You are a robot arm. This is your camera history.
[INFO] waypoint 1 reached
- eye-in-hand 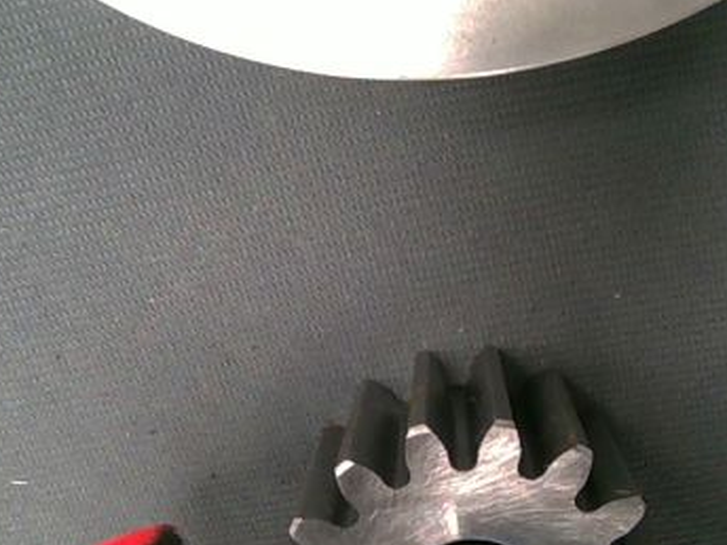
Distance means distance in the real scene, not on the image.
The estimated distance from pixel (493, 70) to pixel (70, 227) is two inches.
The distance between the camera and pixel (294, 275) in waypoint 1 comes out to four inches.
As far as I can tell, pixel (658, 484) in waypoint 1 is four inches from the camera.
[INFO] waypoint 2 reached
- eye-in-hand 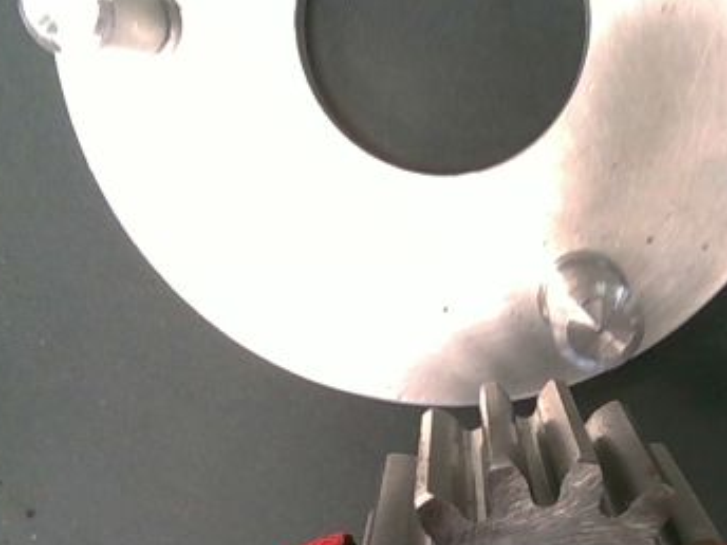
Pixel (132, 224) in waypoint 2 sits six inches from the camera.
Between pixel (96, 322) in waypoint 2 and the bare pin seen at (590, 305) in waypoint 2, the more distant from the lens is pixel (96, 322) in waypoint 2.
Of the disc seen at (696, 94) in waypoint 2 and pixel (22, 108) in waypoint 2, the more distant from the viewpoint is pixel (22, 108) in waypoint 2.
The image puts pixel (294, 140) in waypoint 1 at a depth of four inches.
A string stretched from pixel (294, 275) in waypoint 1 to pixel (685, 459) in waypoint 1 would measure two inches.
